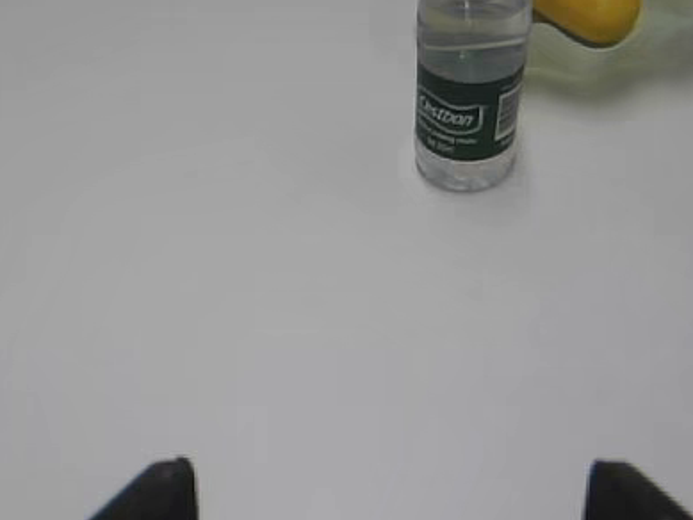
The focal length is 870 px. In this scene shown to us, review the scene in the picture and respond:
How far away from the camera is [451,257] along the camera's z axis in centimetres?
47.4

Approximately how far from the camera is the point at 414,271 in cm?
46.8

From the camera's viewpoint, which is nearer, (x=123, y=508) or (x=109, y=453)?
(x=123, y=508)

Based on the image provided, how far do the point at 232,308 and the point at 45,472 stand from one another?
0.12 meters

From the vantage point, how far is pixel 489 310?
17.63 inches

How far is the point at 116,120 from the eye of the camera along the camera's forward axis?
1.858 feet

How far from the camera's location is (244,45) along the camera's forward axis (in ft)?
2.03

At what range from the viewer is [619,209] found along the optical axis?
0.50 m

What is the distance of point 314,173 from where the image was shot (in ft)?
1.72

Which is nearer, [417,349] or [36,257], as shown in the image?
[417,349]

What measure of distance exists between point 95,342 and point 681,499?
28.5cm

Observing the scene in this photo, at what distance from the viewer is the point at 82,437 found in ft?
1.32

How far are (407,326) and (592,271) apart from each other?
0.348 ft

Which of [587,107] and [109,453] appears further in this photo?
[587,107]

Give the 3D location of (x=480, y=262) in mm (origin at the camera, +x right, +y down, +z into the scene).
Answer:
(72, 1, 471)

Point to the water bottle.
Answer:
[471,63]

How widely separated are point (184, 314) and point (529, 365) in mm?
177

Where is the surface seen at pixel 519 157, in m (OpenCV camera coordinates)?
(0.105, -0.062, 0.530)
